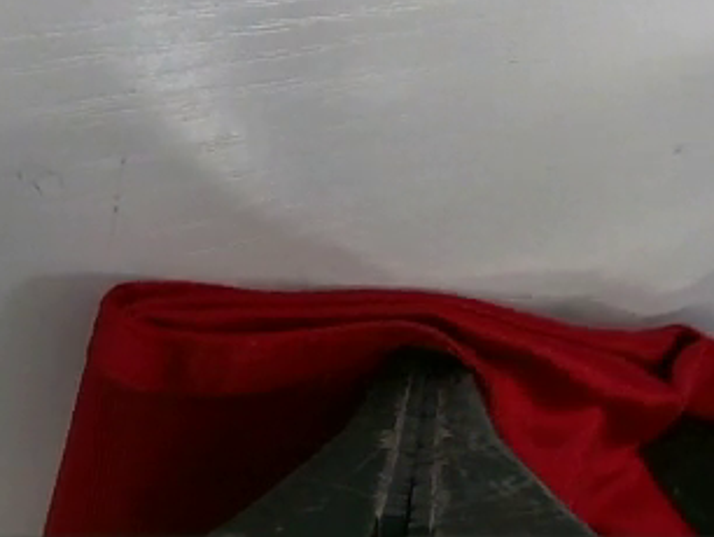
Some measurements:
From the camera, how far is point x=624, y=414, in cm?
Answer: About 17.6cm
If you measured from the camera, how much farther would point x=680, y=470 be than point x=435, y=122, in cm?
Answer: About 4.6cm
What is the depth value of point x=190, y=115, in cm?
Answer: About 11.6cm
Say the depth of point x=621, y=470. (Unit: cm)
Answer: About 18.7cm
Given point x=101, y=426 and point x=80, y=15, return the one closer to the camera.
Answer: Point x=80, y=15
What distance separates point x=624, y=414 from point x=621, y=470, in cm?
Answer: About 1.8cm
